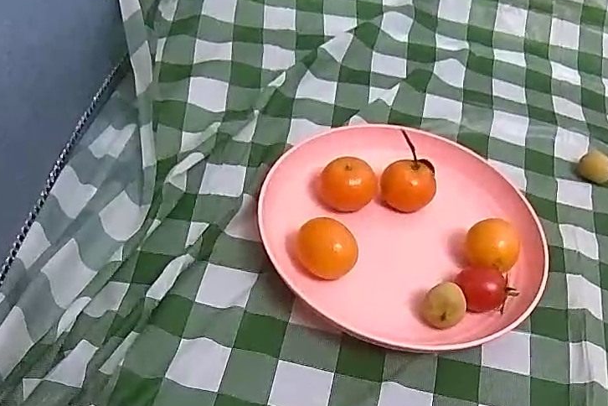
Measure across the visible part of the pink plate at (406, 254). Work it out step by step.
Real span ≈ 19.8 cm
Edge pixels: (262, 184), (542, 291)
Span in the image = √((542 − 262)² + (291 − 184)²) = 300 px
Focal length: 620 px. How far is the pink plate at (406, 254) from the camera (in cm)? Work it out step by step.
Distance = focal length × real span ÷ span in the image = 620 × 19.8 ÷ 300 = 40.9 cm
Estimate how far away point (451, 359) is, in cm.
37.8
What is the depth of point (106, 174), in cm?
39.4
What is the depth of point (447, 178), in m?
0.459
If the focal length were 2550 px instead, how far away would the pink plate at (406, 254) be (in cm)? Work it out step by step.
Distance = focal length × real span ÷ span in the image = 2550 × 19.8 ÷ 300 = 168.3 cm
